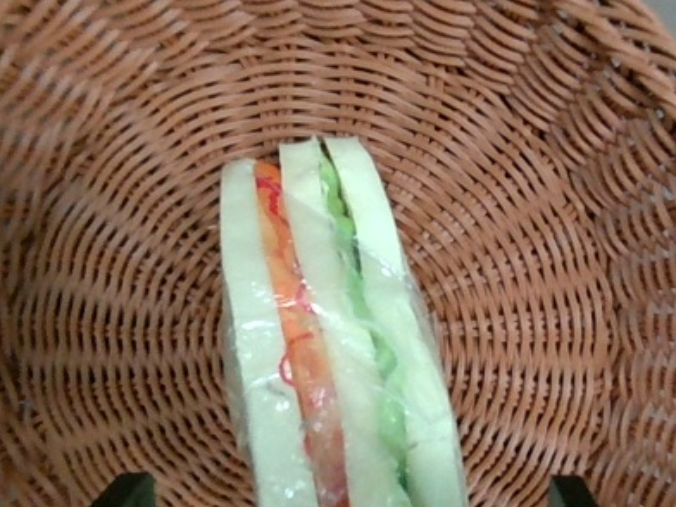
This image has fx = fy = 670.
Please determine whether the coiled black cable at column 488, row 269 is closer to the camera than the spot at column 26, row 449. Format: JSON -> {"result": null}
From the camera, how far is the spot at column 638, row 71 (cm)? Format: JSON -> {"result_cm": 18.3}
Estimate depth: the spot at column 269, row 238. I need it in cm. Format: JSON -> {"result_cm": 19.1}
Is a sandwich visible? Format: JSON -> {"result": true}
